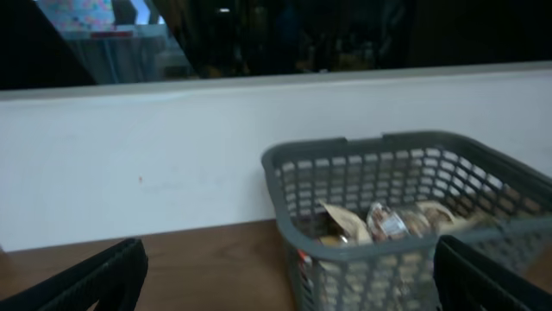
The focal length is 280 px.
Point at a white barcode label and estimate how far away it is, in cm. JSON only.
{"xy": [393, 227], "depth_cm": 52.2}
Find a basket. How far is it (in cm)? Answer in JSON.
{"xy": [398, 169], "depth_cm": 62.0}
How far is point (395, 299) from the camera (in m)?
0.390
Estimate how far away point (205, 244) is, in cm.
70.1
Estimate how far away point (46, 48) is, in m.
0.541
